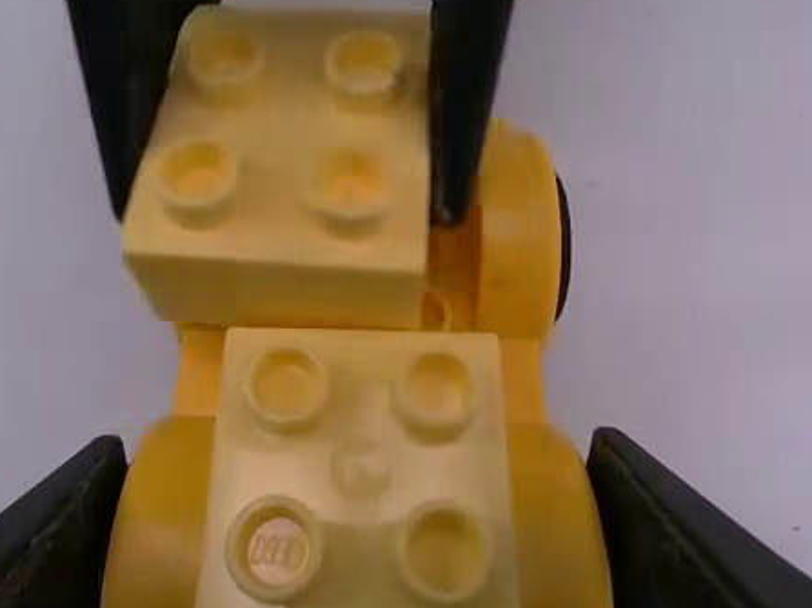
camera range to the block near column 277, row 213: 0.078 metres
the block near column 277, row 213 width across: 0.032 metres
